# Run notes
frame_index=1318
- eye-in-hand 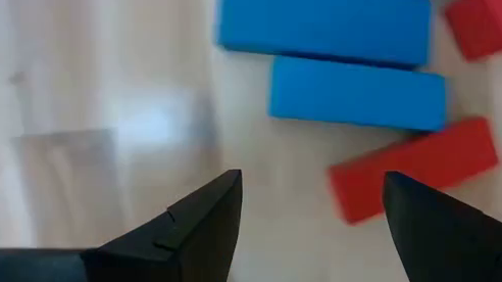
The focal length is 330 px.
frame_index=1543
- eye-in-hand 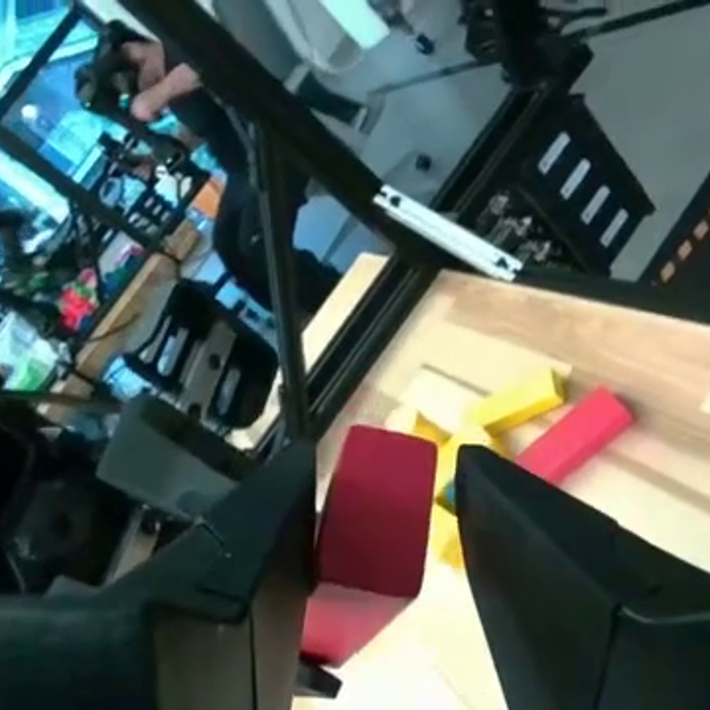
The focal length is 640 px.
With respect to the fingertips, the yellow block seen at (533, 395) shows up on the right side of the frame.
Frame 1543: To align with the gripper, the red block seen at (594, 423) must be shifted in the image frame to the left.
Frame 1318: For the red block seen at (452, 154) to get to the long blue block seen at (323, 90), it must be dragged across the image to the left.
